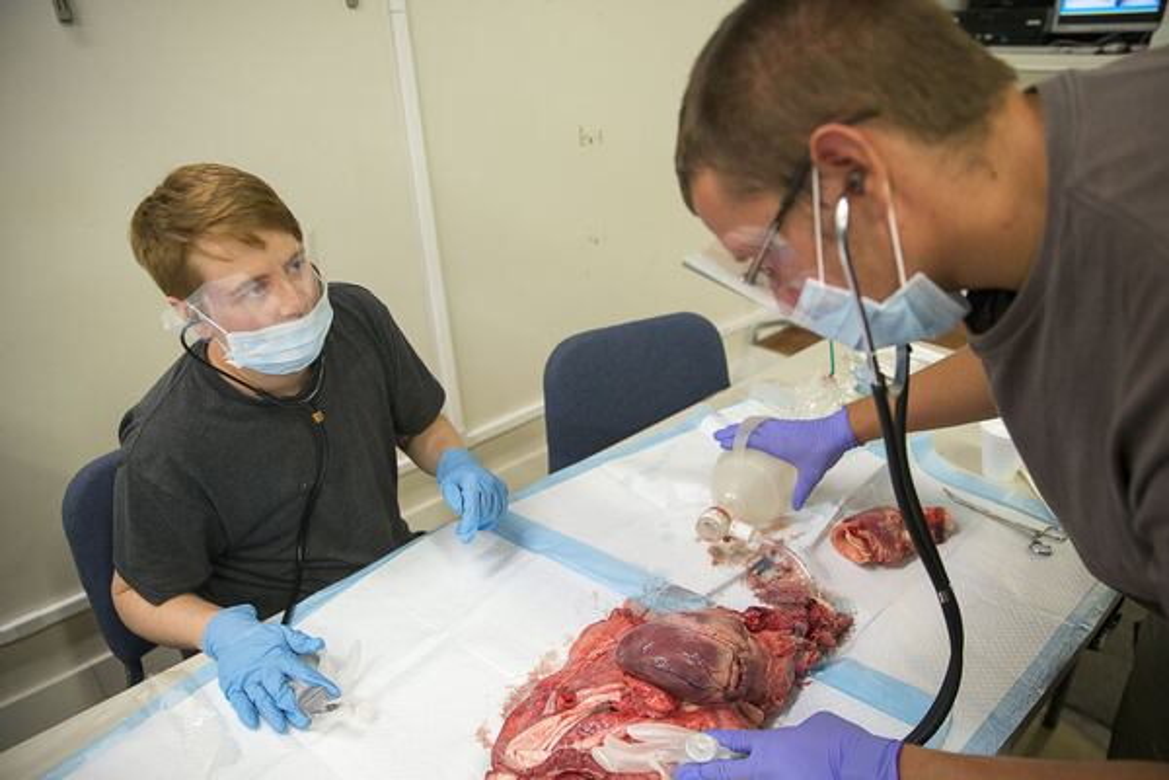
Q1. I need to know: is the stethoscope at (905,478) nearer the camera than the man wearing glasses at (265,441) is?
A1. yes

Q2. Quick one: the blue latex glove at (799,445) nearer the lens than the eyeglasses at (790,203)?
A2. no

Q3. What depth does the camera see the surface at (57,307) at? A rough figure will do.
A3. Maybe 135 cm.

